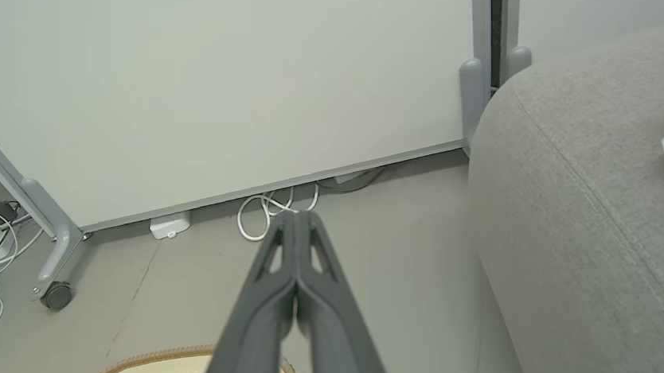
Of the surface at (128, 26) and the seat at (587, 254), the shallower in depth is the seat at (587, 254).
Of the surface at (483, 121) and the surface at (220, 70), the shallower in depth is the surface at (483, 121).
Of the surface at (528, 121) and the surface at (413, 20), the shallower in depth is the surface at (528, 121).
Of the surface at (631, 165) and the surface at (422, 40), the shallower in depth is the surface at (631, 165).
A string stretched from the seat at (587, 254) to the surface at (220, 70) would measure 620 millimetres.
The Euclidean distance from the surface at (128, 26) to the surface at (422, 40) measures 499 millimetres.
